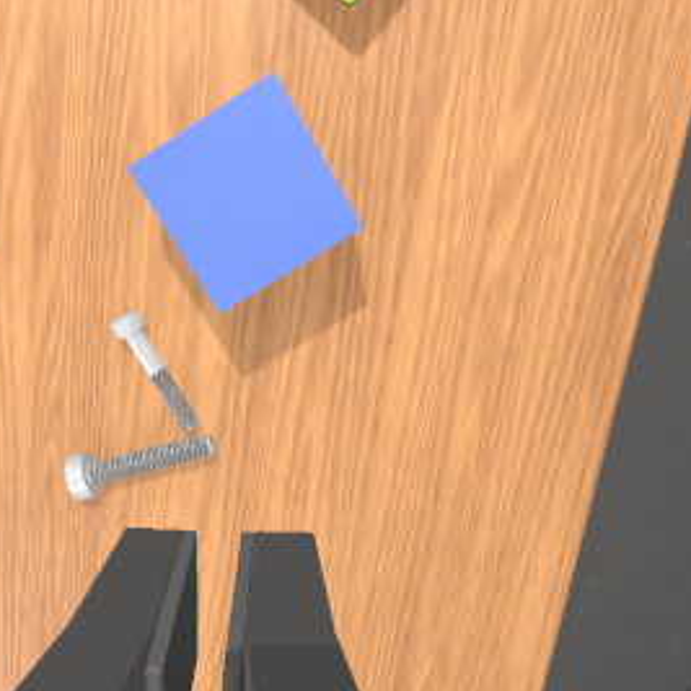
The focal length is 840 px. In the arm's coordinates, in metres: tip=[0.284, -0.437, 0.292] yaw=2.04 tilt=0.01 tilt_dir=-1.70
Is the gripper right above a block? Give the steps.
Block: pixel (247, 195)
Going straight down, the gripper lands at: (268, 316)
Offset right in the image ≈ -0.006 m
Offset up in the image ≈ 0.051 m
Image right, in the arm's axes = (cos(yaw), sin(yaw)) = (cos(2.04), sin(2.04)) = (-0.452, 0.892)
Image up, in the arm's axes = (-sin(yaw), cos(yaw)) = (-0.892, -0.452)
Move = offset right × image right + offset up × image up = -0.006 × (-0.452, 0.892) + 0.051 × (-0.892, -0.452) = (-0.043, -0.028) m
Target = tip + move = (0.284, -0.437) + (-0.043, -0.028) = (0.241, -0.465) m
Distance to move = √((-0.043)² + (-0.028)²) = 0.051 m
Lined up (within 0.02 m)? 0.051 ≥ 0.02, so no
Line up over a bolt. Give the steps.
Bolt: pixel (153, 366)
Going straight down, the gripper lands at: (268, 316)
Offset right in the image ≈ -0.045 m
Offset up in the image ≈ -0.019 m
Image right, in the arm's axes = (cos(yaw), sin(yaw)) = (cos(2.04), sin(2.04)) = (-0.452, 0.892)
Image up, in the arm's axes = (-sin(yaw), cos(yaw)) = (-0.892, -0.452)
Move = offset right × image right + offset up × image up = -0.045 × (-0.452, 0.892) + (-0.019) × (-0.892, -0.452) = (0.037, -0.032) m
Target = tip + move = (0.284, -0.437) + (0.037, -0.032) = (0.321, -0.469) m
Distance to move = √(0.037² + (-0.032)²) = 0.049 m
Lined up already (within 0.02 m)? 0.049 ≥ 0.02, so no
